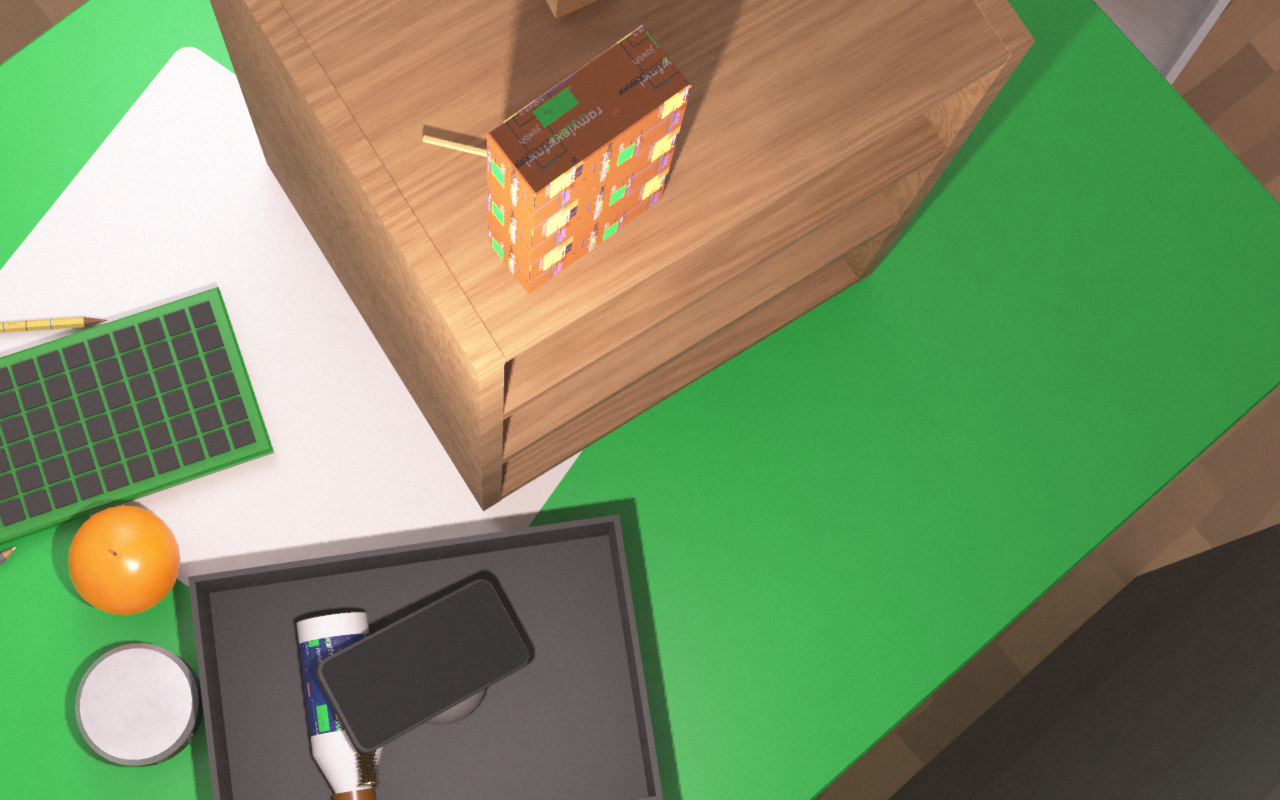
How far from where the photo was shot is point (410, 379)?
1446 millimetres

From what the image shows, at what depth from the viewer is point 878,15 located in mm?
1090

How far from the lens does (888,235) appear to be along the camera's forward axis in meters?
1.431

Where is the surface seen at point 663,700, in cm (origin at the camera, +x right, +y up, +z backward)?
(1.7, -21.8, -149.3)

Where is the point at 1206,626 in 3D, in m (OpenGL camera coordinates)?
(0.509, -0.204, -1.849)

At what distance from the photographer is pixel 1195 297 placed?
158.2 centimetres

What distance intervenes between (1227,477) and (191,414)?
58.20 inches

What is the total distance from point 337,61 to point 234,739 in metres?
0.592

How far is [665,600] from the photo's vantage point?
4.946 ft

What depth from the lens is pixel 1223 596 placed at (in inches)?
75.54

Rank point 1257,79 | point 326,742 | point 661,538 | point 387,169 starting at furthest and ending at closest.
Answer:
point 1257,79
point 661,538
point 326,742
point 387,169

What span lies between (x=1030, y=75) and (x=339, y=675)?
0.709 meters

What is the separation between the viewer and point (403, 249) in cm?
104.7

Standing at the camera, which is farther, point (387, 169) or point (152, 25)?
point (152, 25)

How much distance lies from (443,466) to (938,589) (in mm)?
377

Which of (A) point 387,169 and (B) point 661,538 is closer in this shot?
(A) point 387,169

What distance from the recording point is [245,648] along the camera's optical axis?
1.476 meters
